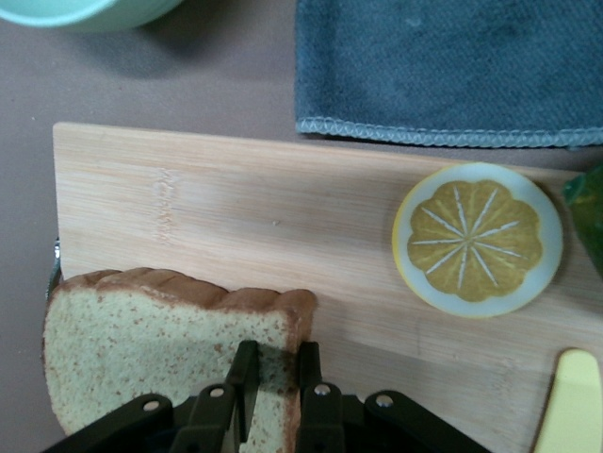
**Depth to the lemon slice at x=478, y=239, please. Give it in centimetres.**
~13.4 centimetres

**how far between the lemon slice at x=478, y=239 and the spot at x=143, y=355
Give it in centimetres.**
~15.7 centimetres

**Which would the camera see as farther away: the grey cloth at x=452, y=66 or the spot at x=249, y=280?**
the spot at x=249, y=280

**how far away is the spot at x=477, y=243 from the camera in this shot
Give it in centimetres.**
~13.4 centimetres

**Work out how far the spot at x=349, y=293 is from the camera's viewpoint. Give it in centimetres.**
~15.6 centimetres

